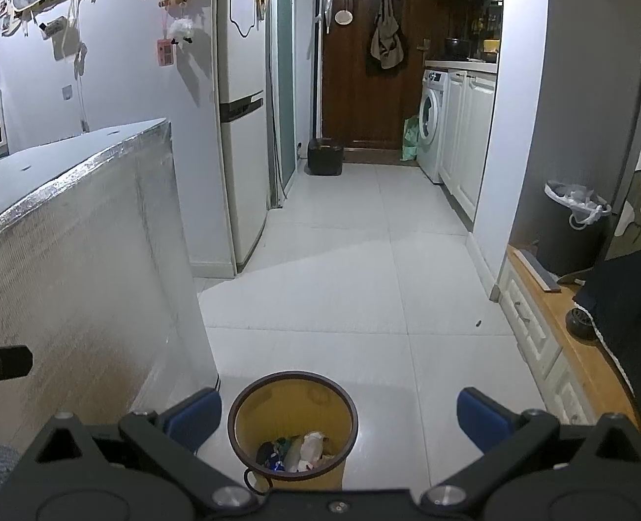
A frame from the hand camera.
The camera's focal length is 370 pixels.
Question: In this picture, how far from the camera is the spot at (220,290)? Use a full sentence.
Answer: The picture puts the spot at (220,290) at a depth of 1.43 m.

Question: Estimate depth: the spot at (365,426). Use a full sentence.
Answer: In camera coordinates, the spot at (365,426) has a depth of 0.90 m.

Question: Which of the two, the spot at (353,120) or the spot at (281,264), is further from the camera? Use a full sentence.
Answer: For the spot at (353,120) versus the spot at (281,264), the deeper object is the spot at (353,120).

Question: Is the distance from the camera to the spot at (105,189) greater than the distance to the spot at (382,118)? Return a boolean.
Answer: false

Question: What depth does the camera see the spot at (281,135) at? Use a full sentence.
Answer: The camera is separated from the spot at (281,135) by 2.01 m.

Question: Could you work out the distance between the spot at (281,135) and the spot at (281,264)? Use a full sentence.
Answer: As the crow flies, the spot at (281,135) to the spot at (281,264) is 0.84 m.

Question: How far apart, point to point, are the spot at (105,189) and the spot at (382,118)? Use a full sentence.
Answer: The distance from the spot at (105,189) to the spot at (382,118) is 2.96 m.

